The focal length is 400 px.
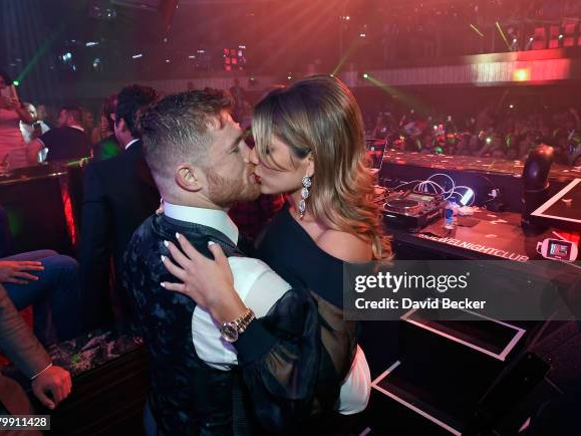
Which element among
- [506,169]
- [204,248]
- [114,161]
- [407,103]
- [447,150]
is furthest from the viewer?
[407,103]

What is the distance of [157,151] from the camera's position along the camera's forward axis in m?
1.13

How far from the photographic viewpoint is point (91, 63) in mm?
11916

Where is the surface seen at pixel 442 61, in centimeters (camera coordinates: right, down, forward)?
(352, -363, 941)

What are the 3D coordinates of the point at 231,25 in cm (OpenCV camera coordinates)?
(-172, -558, 1171)

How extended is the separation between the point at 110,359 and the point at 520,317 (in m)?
2.16

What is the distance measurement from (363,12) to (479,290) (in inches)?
355

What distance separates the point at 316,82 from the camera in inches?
53.0

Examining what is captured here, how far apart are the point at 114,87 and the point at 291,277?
12.7 m

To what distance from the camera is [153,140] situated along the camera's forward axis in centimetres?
114

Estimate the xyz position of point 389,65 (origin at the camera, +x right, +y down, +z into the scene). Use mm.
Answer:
(2479, -3796, 10102)

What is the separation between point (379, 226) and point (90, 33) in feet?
40.7

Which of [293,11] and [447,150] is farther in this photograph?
[293,11]

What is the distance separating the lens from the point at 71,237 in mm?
3503

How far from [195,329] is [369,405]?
5.61 feet

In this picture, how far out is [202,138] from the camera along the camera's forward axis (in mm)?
1103

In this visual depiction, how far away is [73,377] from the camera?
1.53 metres

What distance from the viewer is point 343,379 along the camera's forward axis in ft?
3.98

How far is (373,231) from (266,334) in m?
0.62

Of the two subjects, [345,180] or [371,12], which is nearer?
[345,180]

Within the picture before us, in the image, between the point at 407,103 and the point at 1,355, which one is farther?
the point at 407,103

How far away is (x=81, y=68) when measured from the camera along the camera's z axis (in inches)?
466

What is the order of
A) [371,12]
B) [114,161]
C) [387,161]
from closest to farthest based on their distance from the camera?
[114,161]
[387,161]
[371,12]
